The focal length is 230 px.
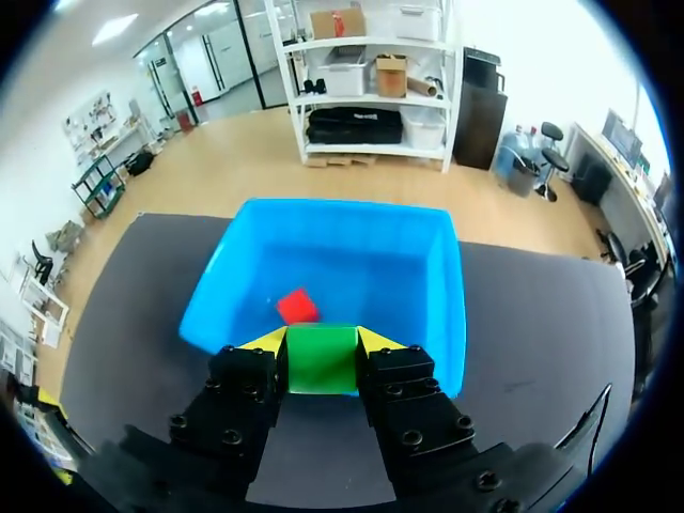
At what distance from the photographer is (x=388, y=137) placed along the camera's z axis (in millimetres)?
1462

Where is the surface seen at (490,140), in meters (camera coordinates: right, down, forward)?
(1.216, -0.831, 1.258)

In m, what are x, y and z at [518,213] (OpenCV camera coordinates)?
(1.329, -0.256, 1.171)

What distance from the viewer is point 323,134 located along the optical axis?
4.980 ft

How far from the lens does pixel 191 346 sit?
22.4 centimetres

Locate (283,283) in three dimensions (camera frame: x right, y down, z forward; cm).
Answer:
(-5.4, 4.0, 25.7)

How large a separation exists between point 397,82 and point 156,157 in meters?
3.579

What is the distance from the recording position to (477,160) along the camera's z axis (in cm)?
144.4

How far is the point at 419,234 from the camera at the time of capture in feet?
0.747

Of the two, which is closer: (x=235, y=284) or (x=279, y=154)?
(x=235, y=284)

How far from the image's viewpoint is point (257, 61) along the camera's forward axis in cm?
234.6

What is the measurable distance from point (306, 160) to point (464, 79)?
140.3 centimetres

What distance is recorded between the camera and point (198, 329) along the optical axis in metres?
0.173

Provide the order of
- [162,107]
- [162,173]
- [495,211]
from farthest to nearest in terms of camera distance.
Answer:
[162,107] → [162,173] → [495,211]

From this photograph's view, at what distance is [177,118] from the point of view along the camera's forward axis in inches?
106.58

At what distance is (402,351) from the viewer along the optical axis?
8.4 cm

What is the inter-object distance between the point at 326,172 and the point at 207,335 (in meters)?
1.566

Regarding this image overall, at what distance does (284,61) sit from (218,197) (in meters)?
1.137

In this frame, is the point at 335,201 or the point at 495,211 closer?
the point at 335,201

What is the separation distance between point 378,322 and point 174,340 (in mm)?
259

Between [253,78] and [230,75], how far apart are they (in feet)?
1.497

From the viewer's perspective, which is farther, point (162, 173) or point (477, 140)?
point (162, 173)

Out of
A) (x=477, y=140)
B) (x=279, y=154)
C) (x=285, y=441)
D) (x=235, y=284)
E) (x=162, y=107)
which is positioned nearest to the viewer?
(x=285, y=441)
